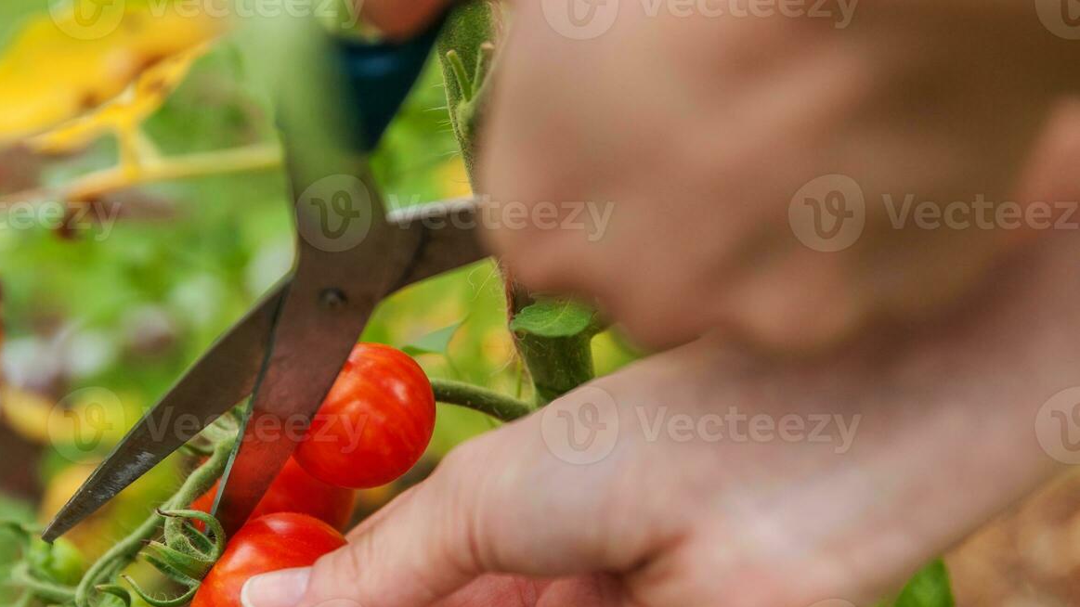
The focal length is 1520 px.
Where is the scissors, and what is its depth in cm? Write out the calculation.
Pixel: (305, 299)
Edges: (55, 536), (440, 25)
Span in the image = √((440 − 55)² + (536 − 25)²) = 640 px
Actual span ≈ 12.0 cm
Distance = focal length × actual span / span in the image = 1520 × 12.0 / 640 = 28.5 cm
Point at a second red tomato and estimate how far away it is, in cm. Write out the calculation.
Pixel: (370, 420)
Edges: (330, 483), (411, 359)
Span in the image = √((411 − 330)² + (483 − 359)²) = 148 px
Actual span ≈ 3.0 cm
Distance = focal length × actual span / span in the image = 1520 × 3.0 / 148 = 30.8 cm
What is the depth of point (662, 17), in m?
0.226
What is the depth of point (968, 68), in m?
0.226
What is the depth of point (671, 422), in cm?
28.0
